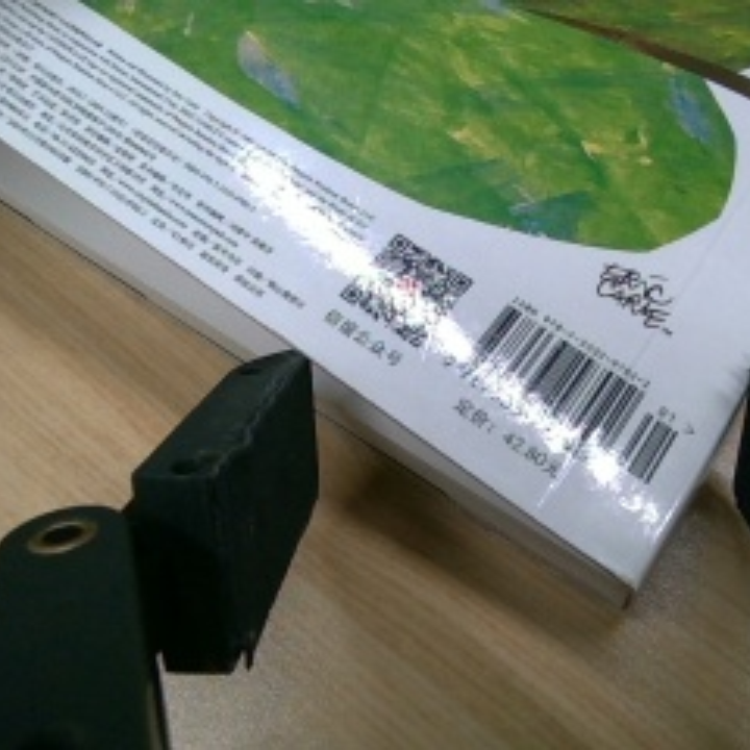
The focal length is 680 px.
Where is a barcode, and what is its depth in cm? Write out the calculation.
Location: (410, 289)
Endpoints: (372, 264), (444, 314)
Span in the image = √((444 − 372)² + (314 − 264)²) = 88 px
Real span ≈ 1.4 cm
Depth = focal length × real span ÷ span in the image = 680 × 1.4 ÷ 88 = 10.8 cm
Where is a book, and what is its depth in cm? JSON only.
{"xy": [501, 198], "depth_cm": 11.0}
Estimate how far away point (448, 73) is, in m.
0.12
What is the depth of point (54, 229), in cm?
13.9
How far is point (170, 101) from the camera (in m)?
0.11
